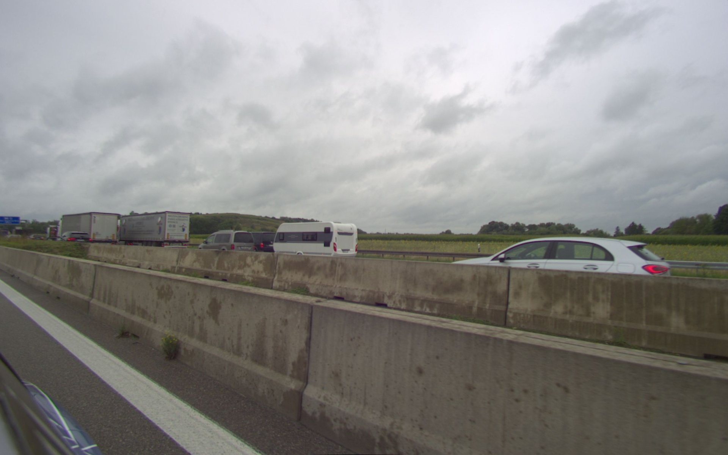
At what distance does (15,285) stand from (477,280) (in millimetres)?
13265

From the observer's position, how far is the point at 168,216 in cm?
3767

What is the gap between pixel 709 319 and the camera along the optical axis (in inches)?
170

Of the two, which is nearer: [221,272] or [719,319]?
[719,319]

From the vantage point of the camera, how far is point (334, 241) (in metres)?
22.9

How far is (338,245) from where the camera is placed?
78.2 feet

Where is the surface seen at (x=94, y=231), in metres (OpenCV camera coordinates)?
(-27.51, 0.52, 39.53)

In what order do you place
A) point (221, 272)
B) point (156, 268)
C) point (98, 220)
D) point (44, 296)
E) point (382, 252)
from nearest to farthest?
point (44, 296) → point (221, 272) → point (156, 268) → point (382, 252) → point (98, 220)

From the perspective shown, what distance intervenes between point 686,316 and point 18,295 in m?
13.2

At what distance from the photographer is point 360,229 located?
2418 centimetres

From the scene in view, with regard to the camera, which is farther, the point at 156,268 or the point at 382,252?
the point at 382,252

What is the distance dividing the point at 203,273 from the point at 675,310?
11.7 metres

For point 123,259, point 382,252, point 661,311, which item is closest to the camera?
point 661,311

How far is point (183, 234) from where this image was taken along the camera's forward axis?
38.9 metres

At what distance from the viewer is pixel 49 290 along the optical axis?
29.4ft

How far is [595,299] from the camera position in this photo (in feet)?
16.7

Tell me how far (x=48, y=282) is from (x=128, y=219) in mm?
41391

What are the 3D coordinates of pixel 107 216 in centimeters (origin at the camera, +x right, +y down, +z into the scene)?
(-2687, -101, 4057)

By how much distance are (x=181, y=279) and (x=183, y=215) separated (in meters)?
29.4

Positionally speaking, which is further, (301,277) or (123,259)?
(123,259)

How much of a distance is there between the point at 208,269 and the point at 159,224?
31.2 metres

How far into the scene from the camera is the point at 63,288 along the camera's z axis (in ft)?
27.1

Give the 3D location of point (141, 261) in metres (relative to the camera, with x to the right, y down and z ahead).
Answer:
(-9.26, 1.49, 16.17)
